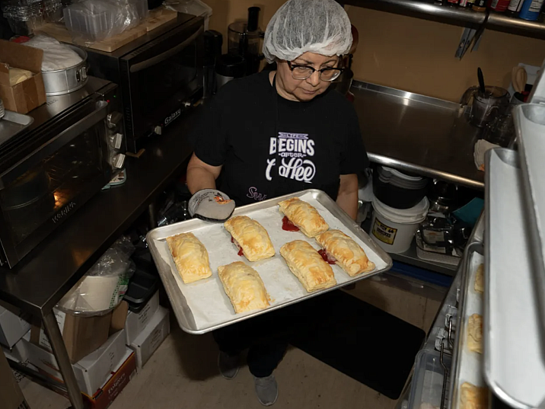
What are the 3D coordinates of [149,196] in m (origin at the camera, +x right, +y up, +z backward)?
(-0.53, 0.03, -1.93)

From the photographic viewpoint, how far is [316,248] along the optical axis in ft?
5.19

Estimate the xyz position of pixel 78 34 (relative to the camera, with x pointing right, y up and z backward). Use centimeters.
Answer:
(-78, 68, -182)

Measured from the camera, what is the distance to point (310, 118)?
5.43 feet

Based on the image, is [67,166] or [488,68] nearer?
[67,166]

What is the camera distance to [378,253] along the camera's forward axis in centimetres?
157

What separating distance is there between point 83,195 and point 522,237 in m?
1.49

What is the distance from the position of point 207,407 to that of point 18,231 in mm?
1235

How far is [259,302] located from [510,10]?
1.95m

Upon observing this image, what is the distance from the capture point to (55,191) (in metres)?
1.62

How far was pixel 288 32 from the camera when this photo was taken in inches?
58.1

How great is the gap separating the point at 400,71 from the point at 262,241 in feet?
5.70

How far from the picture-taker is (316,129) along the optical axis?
166cm

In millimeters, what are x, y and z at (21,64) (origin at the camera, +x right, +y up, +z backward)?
(-847, 473, -1517)

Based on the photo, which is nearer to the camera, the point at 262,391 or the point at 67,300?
the point at 67,300

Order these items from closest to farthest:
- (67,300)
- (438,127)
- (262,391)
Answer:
1. (67,300)
2. (262,391)
3. (438,127)

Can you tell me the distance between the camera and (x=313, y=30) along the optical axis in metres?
1.46

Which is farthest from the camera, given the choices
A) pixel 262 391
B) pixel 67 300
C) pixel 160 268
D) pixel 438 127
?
pixel 438 127

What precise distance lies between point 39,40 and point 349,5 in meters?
1.68

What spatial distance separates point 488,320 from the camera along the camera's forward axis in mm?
746

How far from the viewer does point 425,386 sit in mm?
1414

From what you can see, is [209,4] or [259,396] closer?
[259,396]

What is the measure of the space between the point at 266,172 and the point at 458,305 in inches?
31.6
